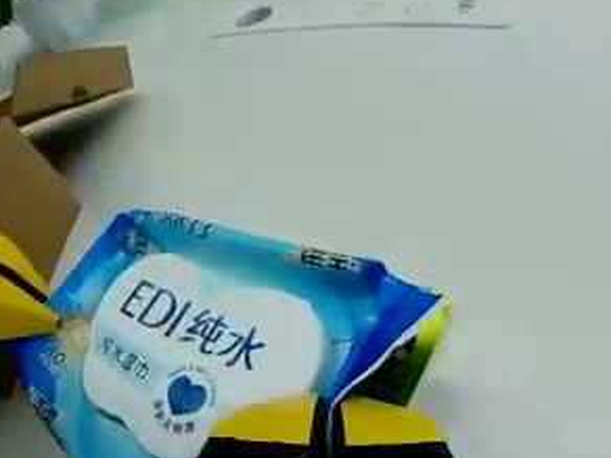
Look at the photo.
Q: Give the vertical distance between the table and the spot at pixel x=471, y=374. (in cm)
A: It's 0.0 cm up.
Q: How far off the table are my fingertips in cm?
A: I'd estimate 3.5 cm.
